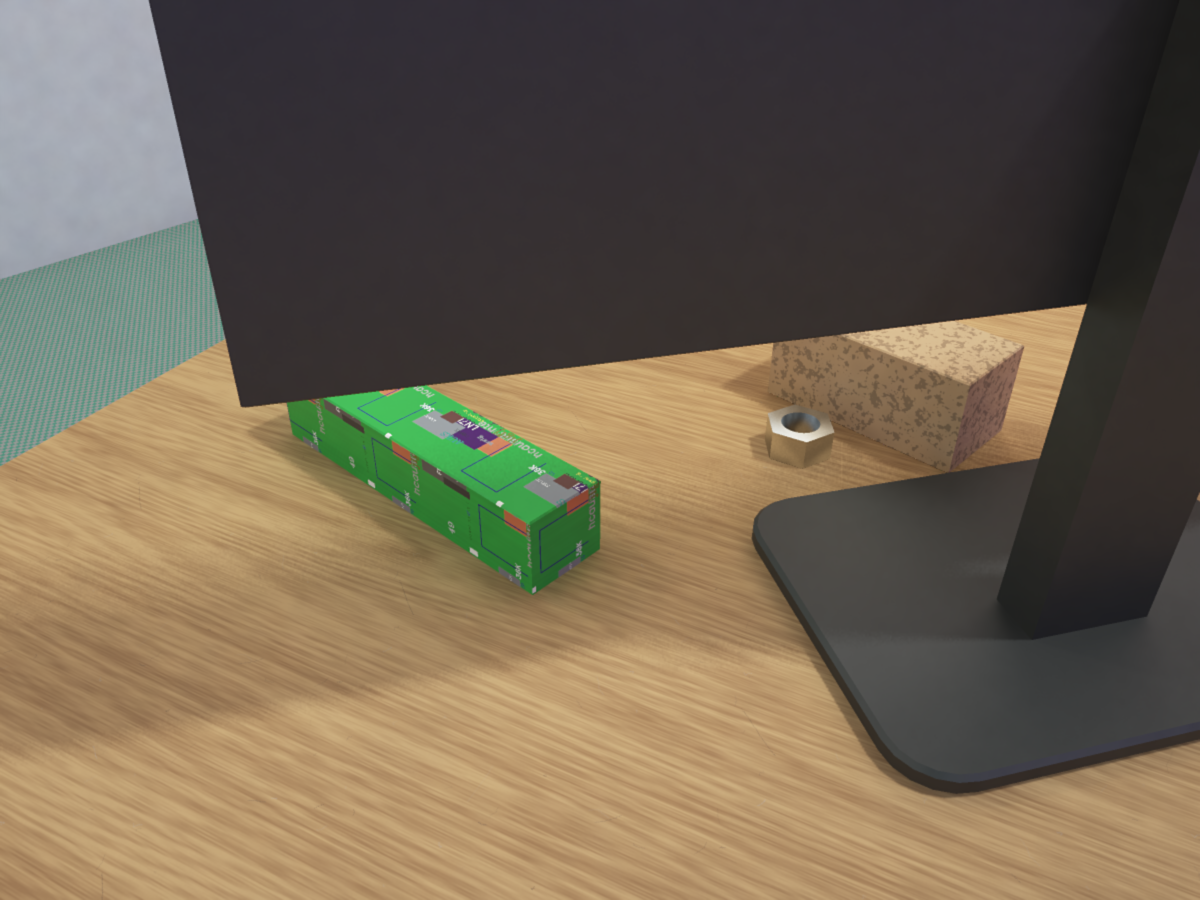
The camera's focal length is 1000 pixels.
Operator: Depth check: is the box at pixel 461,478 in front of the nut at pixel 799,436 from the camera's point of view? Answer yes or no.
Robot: yes
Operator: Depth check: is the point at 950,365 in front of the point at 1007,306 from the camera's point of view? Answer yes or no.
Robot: no
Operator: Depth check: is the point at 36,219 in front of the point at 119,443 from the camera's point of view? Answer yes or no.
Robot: no
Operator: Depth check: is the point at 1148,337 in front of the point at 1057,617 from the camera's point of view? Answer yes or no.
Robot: yes
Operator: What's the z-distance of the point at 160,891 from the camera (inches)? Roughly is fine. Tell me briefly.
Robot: Roughly 13 inches.
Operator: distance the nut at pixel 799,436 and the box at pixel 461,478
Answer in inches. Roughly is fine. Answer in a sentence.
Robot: That's roughly 7 inches.
